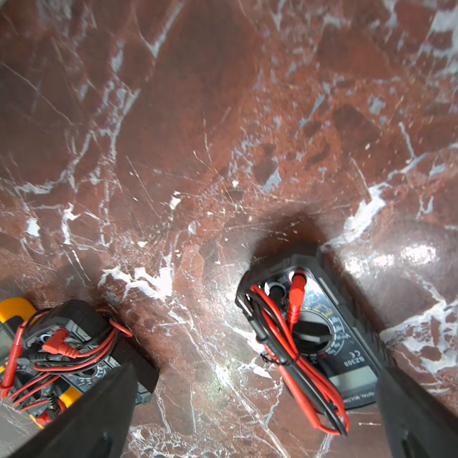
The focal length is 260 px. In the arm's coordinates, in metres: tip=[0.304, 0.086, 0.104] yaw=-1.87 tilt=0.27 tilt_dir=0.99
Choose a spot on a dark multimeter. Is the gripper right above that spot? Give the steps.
Dark multimeter: pixel (337, 341)
Spot straight below the gripper: (285, 273)
Error right in the image ≈ 0.036 m
Error up in the image ≈ -0.042 m
Image right, in the arm's axes = (cos(yaw), sin(yaw)) = (cos(-1.87), sin(-1.87)) = (-0.295, -0.956)
Image up, in the arm's axes = (-sin(yaw), cos(yaw)) = (0.956, -0.295)
Move = error right × image right + error up × image up = 0.036 × (-0.295, -0.956) + (-0.042) × (0.956, -0.295) = (-0.051, -0.022) m
New position = tip + move = (0.304, 0.086) + (-0.051, -0.022) = (0.253, 0.064) m
Length of the move = √((-0.051)² + (-0.022)²) = 0.056 m
Lined up (within 0.02 m)? 0.056 ≥ 0.02, so no
